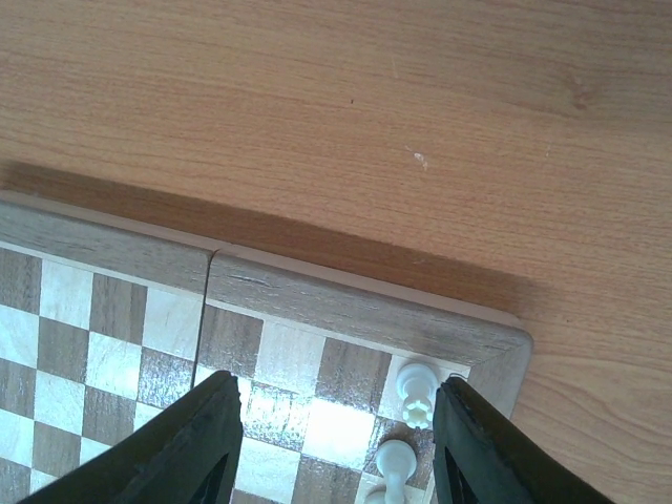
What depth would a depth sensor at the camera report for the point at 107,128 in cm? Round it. 21 cm
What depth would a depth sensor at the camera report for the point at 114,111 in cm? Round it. 21 cm
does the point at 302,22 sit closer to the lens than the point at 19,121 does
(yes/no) Yes
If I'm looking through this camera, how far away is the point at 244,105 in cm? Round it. 20 cm
